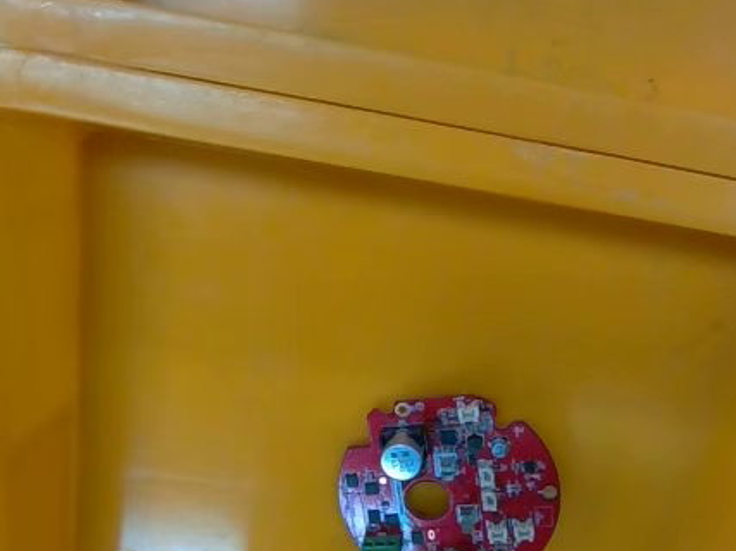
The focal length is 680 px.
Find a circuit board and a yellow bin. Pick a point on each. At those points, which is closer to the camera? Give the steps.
Circuit board: at (495, 496), depth ≈ 27.6 cm
Yellow bin: at (593, 145), depth ≈ 18.6 cm
Depths: 18.6 < 27.6
Closer: yellow bin
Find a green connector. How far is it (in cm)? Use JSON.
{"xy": [374, 550], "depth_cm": 28.4}
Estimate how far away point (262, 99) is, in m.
0.18
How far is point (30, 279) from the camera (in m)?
0.22
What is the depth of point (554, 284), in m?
0.26
